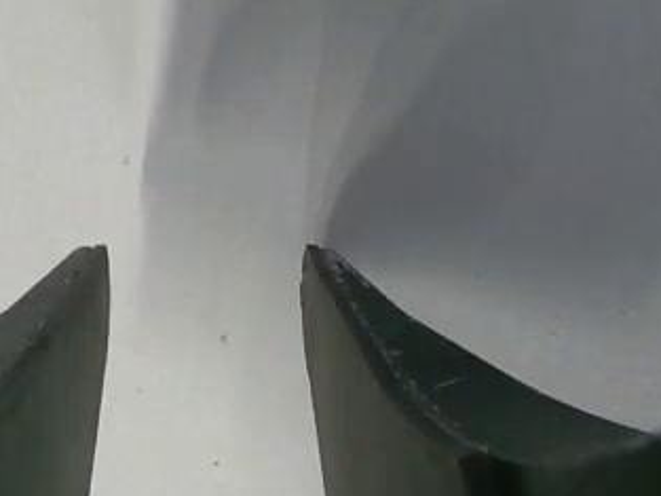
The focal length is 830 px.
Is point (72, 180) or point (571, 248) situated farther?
point (72, 180)

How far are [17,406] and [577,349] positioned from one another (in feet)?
0.309

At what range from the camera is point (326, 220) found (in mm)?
156

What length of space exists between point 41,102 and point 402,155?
85 mm

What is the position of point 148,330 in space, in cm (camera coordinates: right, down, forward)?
(-4.2, 1.9, 18.7)

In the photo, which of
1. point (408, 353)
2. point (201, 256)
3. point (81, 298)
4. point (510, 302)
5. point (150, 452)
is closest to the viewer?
point (408, 353)

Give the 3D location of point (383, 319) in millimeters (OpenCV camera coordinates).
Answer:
(6, 9, 110)

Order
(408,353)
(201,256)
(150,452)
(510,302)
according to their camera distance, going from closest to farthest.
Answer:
(408,353), (510,302), (201,256), (150,452)

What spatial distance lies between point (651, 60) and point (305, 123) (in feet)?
0.188

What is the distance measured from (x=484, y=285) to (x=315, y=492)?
6.5 centimetres

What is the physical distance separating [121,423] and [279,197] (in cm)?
8.1

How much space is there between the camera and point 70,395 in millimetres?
116

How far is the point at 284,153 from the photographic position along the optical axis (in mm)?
155

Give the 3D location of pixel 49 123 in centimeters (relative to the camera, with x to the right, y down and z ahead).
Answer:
(-6.3, -2.8, 17.8)

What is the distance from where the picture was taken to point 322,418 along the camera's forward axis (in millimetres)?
140

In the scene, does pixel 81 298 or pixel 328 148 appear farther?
pixel 328 148

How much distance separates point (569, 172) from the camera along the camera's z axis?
134mm

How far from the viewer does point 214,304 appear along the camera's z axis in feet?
0.578

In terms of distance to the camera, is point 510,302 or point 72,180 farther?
point 72,180

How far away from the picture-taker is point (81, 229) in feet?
0.609

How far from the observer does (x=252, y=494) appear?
0.191 meters

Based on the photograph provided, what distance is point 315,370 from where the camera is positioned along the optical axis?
0.490ft
